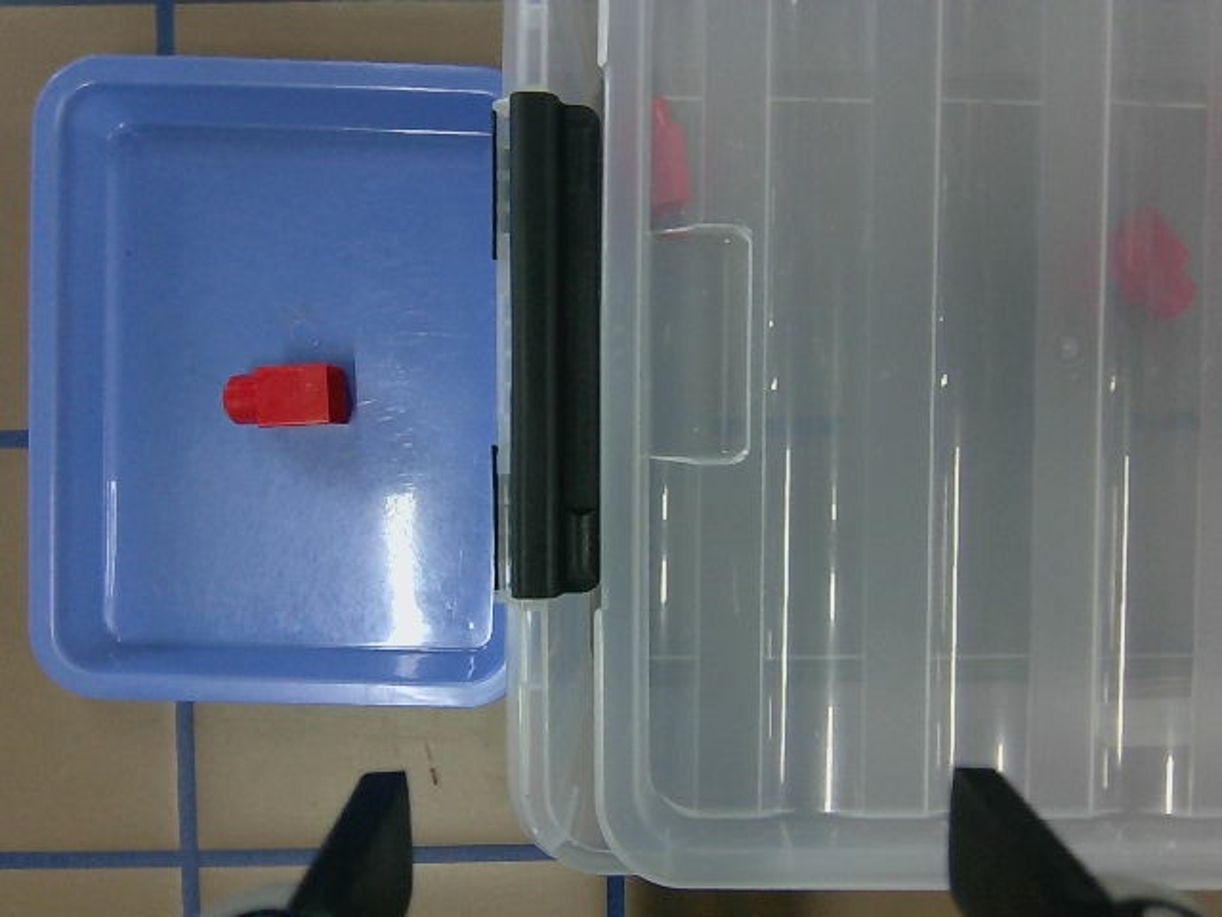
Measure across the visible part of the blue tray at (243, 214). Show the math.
True size ≈ 33.5 cm
Edge pixels: (267, 62), (267, 700)
Apparent size = 700 − 62 = 638 px
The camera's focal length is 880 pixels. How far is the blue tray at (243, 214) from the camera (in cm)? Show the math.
Distance = focal length × true size ÷ apparent size = 880 × 33.5 ÷ 638 = 46.2 cm
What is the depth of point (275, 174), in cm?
47.9
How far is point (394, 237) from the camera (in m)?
0.48
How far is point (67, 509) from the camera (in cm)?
46.3
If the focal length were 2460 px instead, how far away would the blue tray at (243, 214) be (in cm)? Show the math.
Distance = focal length × true size ÷ apparent size = 2460 × 33.5 ÷ 638 = 129.2 cm
